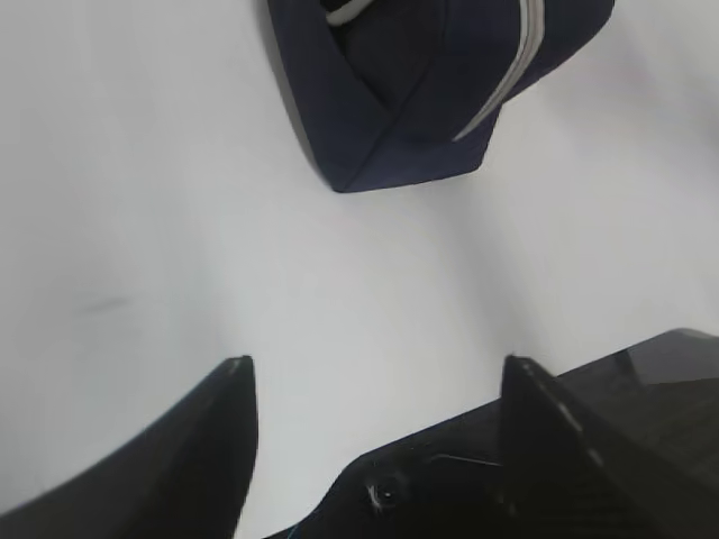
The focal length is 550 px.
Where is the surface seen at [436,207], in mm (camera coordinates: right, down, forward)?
(62, -36, 444)

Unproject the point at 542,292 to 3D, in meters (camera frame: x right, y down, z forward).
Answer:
(0.147, 0.033, 0.447)

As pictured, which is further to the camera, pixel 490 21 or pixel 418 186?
pixel 418 186

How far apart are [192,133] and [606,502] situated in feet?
1.287

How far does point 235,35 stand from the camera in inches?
17.40

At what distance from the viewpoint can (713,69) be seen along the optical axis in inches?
22.50

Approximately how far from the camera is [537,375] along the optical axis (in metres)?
0.106

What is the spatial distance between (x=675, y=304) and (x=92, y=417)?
45.7cm

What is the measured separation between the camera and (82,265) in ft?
1.209

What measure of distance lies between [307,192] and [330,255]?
0.171ft

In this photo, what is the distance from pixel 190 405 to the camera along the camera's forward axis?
0.095 meters

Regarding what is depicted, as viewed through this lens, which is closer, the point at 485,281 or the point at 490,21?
the point at 490,21

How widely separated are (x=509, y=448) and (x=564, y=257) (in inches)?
14.87

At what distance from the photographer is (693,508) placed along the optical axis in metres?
0.067

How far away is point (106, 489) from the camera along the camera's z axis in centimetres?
7.2

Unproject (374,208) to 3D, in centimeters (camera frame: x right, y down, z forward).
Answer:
(1.2, -3.4, 43.1)

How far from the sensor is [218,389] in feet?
0.328

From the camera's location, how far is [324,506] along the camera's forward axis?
0.365 metres

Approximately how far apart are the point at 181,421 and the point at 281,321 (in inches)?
11.96

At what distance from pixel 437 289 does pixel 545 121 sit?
19.3 centimetres
